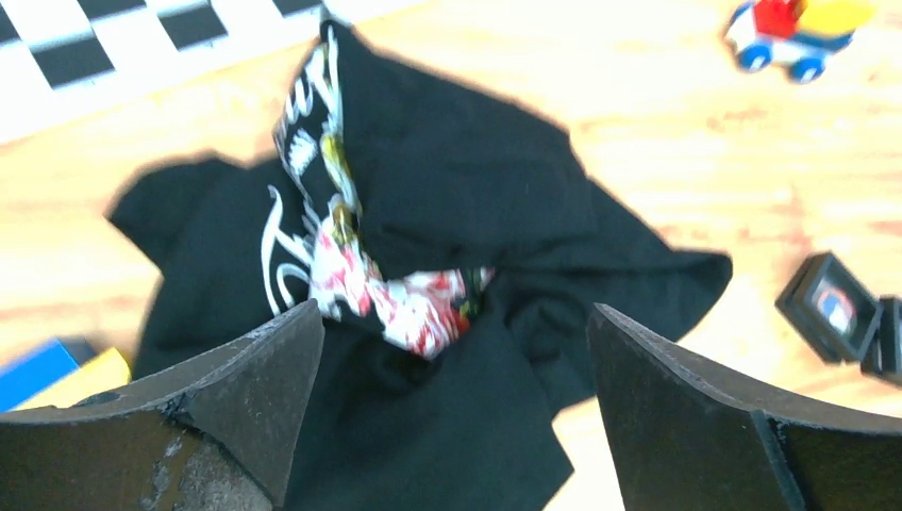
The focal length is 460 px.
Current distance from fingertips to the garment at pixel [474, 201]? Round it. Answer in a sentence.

Distance from the claw tips to the garment at pixel [474, 201] is estimated at 12cm.

